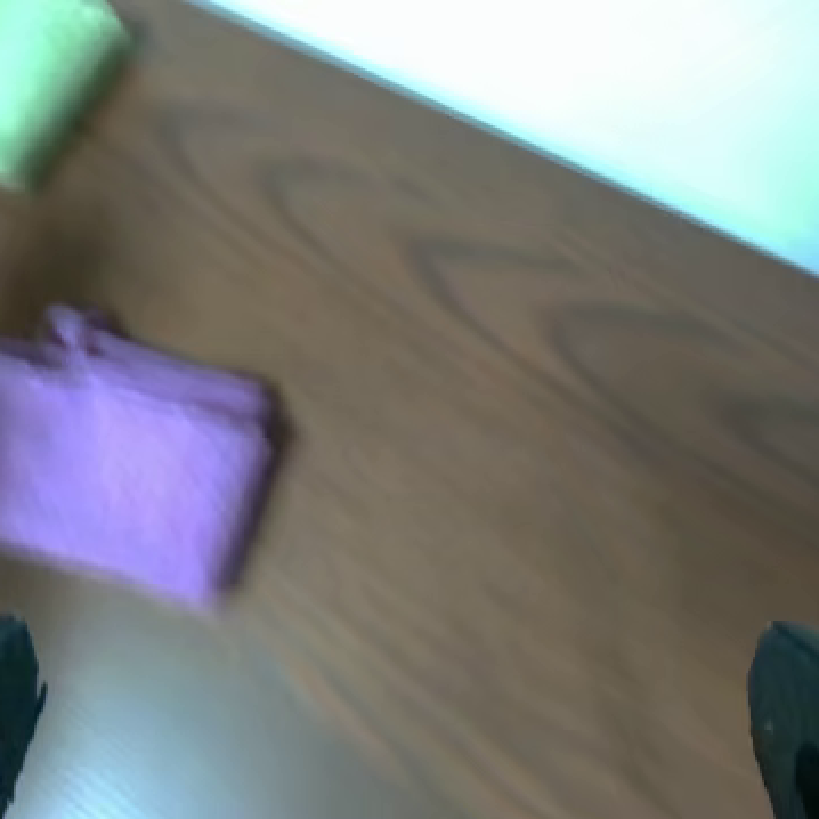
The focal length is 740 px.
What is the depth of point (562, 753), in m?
0.341
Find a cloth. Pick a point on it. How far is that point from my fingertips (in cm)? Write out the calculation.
Where the fingertips would meet: pixel (381, 678), depth ≈ 9.5 cm
Cloth: pixel (94, 455), depth ≈ 36.7 cm
Ahead = object depth − fingertip depth = 36.7 − 9.5 = 27.2 cm
Right of the fingertips ≈ -14.3 cm
Down from the fingertips ≈ -1.1 cm
Straight-line distance = √(ahead² + right² + down²) = √(27.2² + (-14.3)² + (-1.1)²) = 30.7 cm
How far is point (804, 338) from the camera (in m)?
0.414
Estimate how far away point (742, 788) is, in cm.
33.3
